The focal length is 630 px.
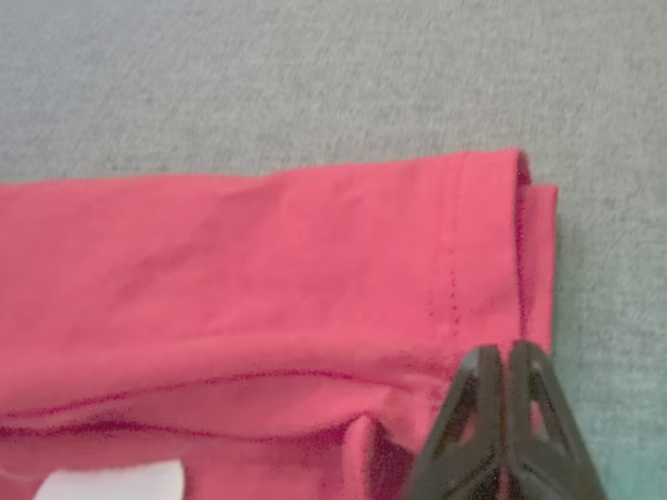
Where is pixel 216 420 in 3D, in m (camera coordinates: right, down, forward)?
(-0.020, 0.031, 0.118)

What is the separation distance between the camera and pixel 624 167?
141 millimetres

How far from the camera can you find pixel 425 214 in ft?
0.429

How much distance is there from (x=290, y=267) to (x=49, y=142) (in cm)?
10.7

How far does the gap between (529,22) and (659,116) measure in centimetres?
5.8

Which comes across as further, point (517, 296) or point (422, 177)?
point (422, 177)

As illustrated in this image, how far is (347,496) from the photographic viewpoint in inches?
4.09

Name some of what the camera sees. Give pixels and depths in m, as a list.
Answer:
- hem [522, 225]: 0.129 m

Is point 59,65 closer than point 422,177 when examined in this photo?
No

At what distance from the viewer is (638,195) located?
0.442 ft

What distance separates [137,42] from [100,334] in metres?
0.133

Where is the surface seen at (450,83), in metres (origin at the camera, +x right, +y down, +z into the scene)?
(0.033, -0.046, 0.178)

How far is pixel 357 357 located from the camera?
0.372ft

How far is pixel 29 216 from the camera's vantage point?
0.545ft

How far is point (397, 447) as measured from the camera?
4.17 inches

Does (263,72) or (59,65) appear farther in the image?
(59,65)

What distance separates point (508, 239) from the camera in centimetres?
12.0

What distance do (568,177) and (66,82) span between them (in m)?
0.166
